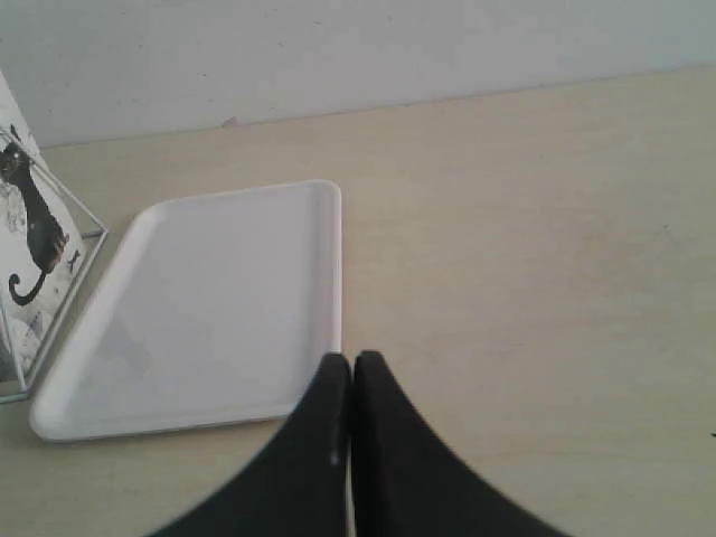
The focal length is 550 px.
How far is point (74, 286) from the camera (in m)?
0.459
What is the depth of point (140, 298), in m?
0.429
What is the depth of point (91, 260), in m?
0.489
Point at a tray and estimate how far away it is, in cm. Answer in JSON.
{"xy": [209, 321], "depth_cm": 39.6}
